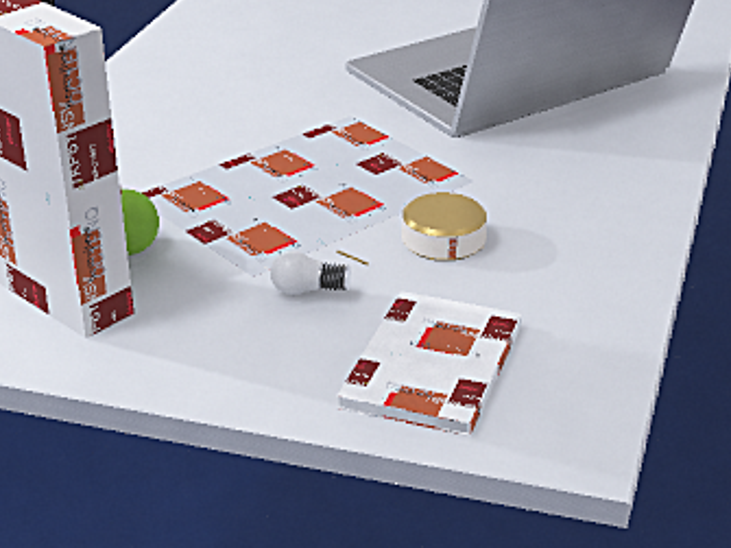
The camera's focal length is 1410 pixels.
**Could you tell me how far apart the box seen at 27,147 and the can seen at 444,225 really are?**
About 0.40 meters, straight-line.

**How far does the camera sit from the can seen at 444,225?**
Somewhere near 1.39 meters.

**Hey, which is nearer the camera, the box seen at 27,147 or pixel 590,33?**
The box seen at 27,147 is the nearer one.

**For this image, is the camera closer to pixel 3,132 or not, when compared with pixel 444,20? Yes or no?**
Yes

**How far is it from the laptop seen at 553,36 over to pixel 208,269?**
They're about 0.49 meters apart.

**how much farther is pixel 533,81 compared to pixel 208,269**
Pixel 533,81 is 0.24 meters farther back.

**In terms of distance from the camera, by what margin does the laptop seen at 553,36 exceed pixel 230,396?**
The laptop seen at 553,36 is farther by 0.38 meters.

